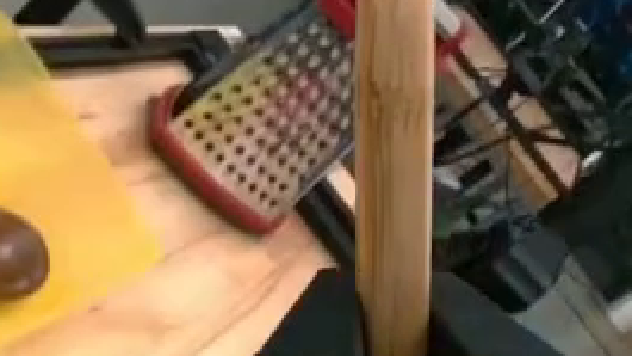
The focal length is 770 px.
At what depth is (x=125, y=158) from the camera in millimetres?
624

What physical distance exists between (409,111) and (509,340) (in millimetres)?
28

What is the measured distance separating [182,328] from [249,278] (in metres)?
0.113

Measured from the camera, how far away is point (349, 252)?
80.1 centimetres

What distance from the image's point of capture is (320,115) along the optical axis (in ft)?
2.119

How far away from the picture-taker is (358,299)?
0.093 metres

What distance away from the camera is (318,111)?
64.5 cm

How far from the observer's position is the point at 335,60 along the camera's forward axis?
626mm

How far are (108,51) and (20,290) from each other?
0.991 ft

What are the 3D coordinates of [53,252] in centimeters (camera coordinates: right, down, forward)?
(-16.1, 4.5, 47.9)

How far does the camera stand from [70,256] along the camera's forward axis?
0.476 m

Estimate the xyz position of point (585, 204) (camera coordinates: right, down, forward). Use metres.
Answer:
(0.254, 0.025, 0.720)

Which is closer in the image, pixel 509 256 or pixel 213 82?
pixel 213 82

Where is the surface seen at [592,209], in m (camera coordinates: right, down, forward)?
(0.259, 0.029, 0.715)

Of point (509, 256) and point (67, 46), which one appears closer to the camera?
point (67, 46)

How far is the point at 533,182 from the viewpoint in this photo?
1970 mm

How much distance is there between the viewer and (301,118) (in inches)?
25.45

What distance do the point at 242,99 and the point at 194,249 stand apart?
0.426ft

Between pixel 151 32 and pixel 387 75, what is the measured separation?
0.712m

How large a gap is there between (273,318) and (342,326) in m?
0.570
